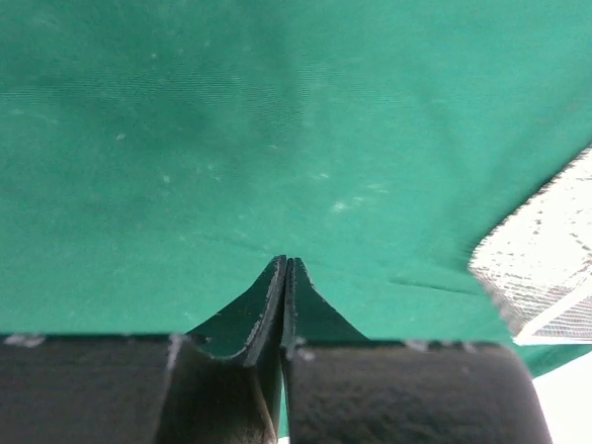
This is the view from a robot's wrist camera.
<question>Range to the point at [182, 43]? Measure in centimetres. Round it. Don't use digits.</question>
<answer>twelve centimetres</answer>
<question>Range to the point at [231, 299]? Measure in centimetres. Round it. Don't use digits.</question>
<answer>twenty-three centimetres</answer>
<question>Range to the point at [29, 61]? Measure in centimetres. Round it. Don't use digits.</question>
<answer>eleven centimetres</answer>
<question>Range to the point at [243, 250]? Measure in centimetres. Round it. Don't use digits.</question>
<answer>twenty centimetres</answer>
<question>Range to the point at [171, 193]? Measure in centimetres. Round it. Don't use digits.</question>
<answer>sixteen centimetres</answer>
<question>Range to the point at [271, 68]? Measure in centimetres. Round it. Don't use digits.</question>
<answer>fourteen centimetres</answer>
